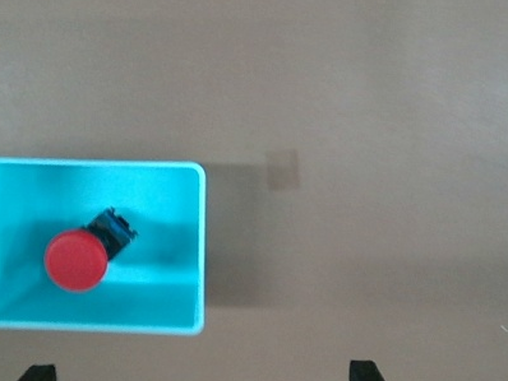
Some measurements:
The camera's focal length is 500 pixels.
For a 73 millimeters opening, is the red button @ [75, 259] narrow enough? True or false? True.
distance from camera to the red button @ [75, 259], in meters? 0.297 meters.
